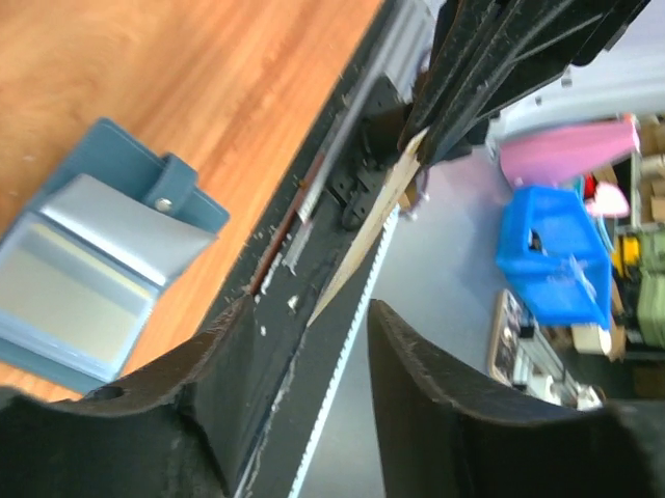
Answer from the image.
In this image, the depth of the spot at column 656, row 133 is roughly 415.0 centimeters.
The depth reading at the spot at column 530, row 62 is 16.6 centimeters.
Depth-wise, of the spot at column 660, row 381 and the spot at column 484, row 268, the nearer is the spot at column 484, row 268.
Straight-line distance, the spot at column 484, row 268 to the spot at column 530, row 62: 59.3 centimeters.
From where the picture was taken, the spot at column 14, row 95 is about 27.0 centimeters away.
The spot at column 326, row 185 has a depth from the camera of 47.3 centimeters.
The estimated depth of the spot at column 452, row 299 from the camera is 63.8 centimeters.
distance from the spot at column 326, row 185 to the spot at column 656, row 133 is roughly 480.3 centimeters
